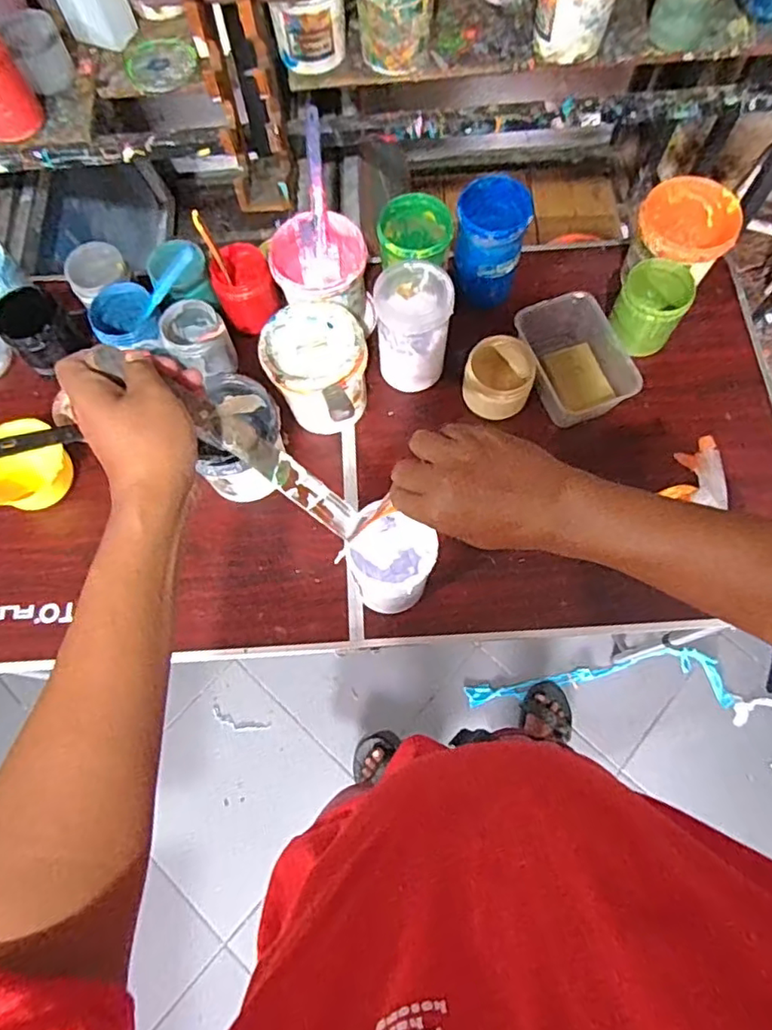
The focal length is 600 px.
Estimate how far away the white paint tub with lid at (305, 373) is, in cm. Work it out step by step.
Edges: (312, 302), (312, 434)
Real size: about 17.4 cm
Size in pixels = 434 - 302 = 132 px
Distance = focal length * real size / size in pixels = 600 * 17.4 / 132 = 79.1 cm
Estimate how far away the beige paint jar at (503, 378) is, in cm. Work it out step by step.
Edges: (499, 335), (499, 421)
Real size: about 12.0 cm
Size in pixels = 421 - 335 = 86 px
Distance = focal length * real size / size in pixels = 600 * 12.0 / 86 = 83.7 cm
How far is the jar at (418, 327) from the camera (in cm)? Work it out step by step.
Edges: (413, 261), (413, 393)
Real size: about 17.6 cm
Size in pixels = 393 - 261 = 132 px
Distance = focal length * real size / size in pixels = 600 * 17.6 / 132 = 80.0 cm
